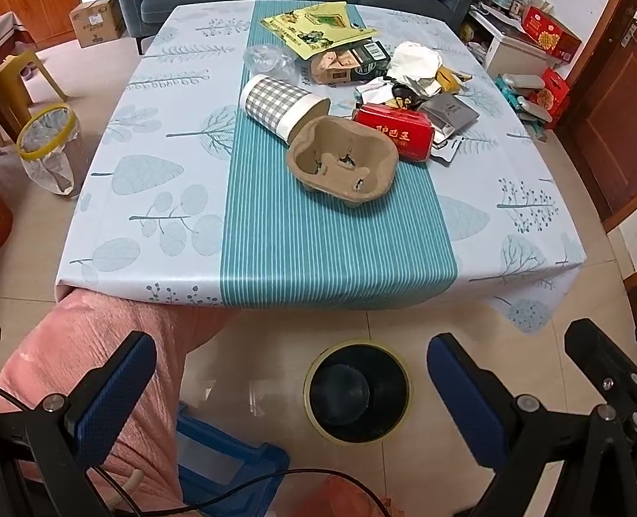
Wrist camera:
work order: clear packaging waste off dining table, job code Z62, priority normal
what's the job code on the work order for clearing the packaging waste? Z62
Between the point at 195,74 and the checked paper cup seen at 281,104, what's closest to the camera? Answer in JSON. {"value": "checked paper cup seen at 281,104"}
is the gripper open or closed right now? open, jaws wide apart
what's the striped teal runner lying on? it's lying on the table, over the leaf-patterned tablecloth.
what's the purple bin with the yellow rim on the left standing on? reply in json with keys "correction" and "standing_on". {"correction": "the bin with the yellow rim isn't purple, it's a whitish see-through one", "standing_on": "the tiled floor"}
